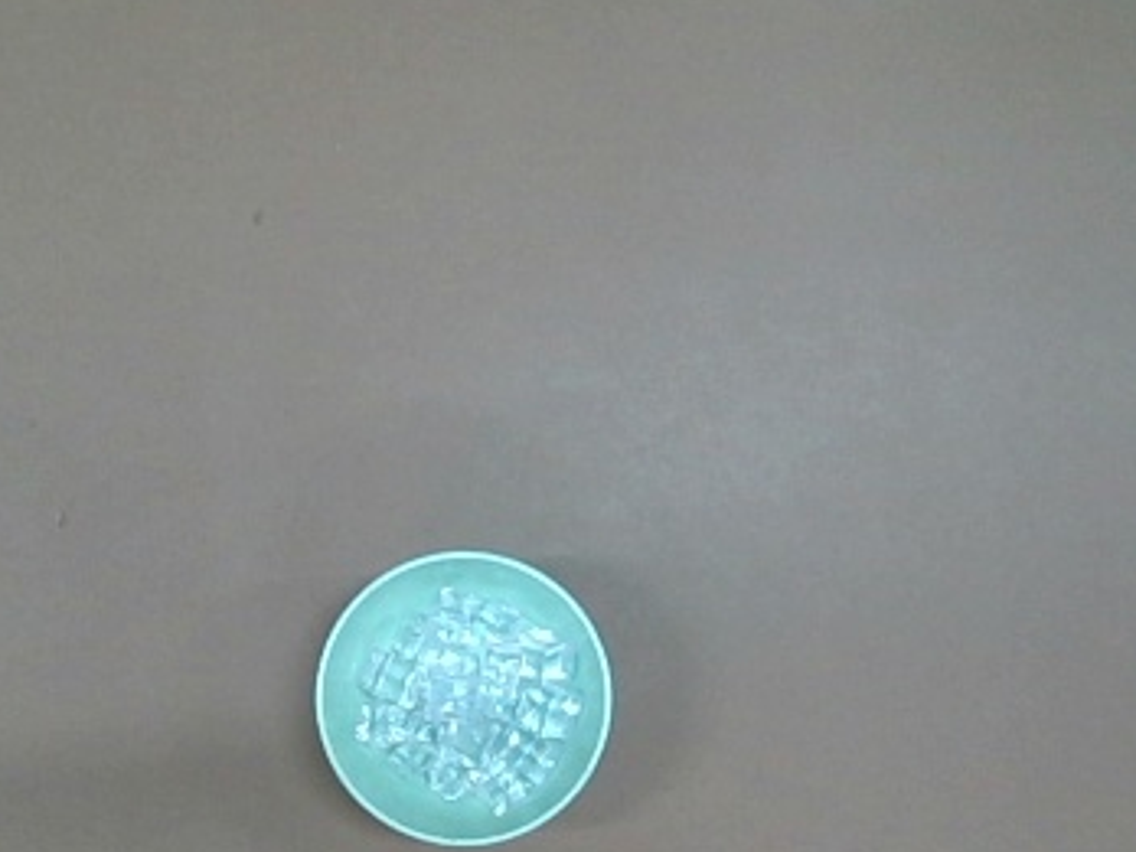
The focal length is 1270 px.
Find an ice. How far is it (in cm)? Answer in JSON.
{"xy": [468, 690], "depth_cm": 60.2}
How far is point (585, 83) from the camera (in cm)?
61.3
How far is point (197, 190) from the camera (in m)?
0.613
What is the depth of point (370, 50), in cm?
61.1
